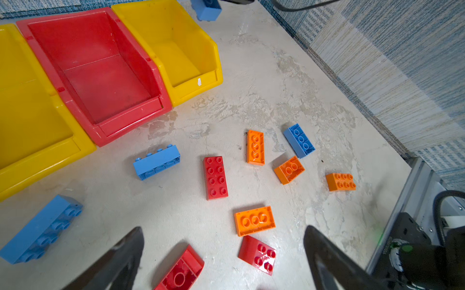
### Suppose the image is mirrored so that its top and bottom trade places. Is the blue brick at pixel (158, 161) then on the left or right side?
Left.

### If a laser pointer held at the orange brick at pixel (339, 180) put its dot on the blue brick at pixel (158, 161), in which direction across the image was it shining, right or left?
Left.

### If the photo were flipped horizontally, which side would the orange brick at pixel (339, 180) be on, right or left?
Left.

